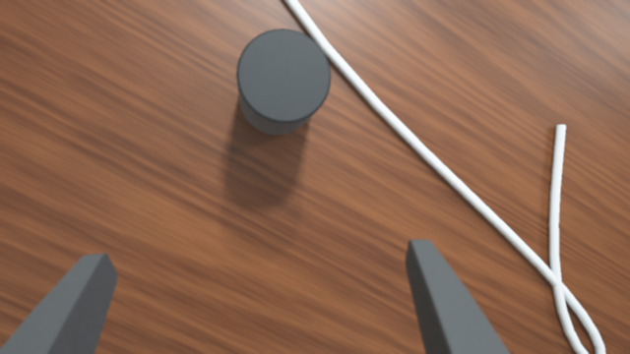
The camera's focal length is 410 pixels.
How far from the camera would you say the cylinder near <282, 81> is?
around 0.150m
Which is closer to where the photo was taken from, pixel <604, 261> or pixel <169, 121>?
pixel <169, 121>
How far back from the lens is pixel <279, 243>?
around 0.195m
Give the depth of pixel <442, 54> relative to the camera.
around 0.208m
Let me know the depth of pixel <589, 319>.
around 0.217m
